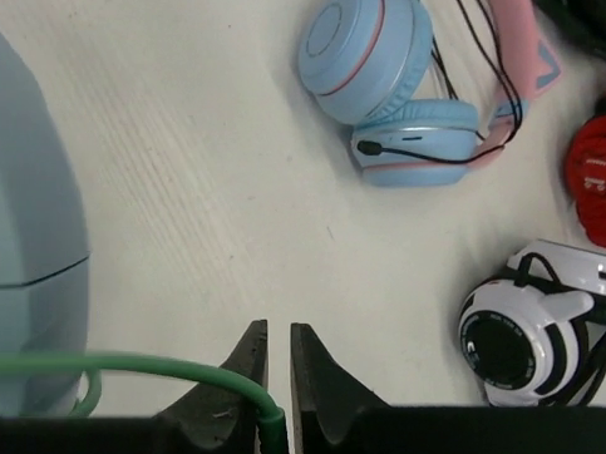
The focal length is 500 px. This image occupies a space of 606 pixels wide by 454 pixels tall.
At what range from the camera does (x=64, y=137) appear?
0.901 ft

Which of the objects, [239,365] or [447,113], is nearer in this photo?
[239,365]

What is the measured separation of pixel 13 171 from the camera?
0.085m

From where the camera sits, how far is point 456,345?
437 mm

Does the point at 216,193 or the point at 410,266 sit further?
the point at 410,266

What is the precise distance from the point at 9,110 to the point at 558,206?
486 mm

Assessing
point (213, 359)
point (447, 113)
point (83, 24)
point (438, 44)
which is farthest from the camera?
point (438, 44)

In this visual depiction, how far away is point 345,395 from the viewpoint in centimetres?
8.8

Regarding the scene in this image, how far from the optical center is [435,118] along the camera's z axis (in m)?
0.298

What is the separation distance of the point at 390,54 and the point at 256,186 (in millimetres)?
117

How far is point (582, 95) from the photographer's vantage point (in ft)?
1.537

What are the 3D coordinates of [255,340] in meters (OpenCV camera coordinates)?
(-0.012, 0.029, 0.125)

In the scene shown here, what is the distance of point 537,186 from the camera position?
0.457m

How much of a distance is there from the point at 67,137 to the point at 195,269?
0.358 feet

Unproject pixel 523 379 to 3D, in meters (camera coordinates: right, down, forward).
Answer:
(0.166, 0.115, 0.370)

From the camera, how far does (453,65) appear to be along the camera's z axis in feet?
1.288

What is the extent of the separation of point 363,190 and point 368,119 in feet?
0.260

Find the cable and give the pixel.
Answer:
[114, 364]
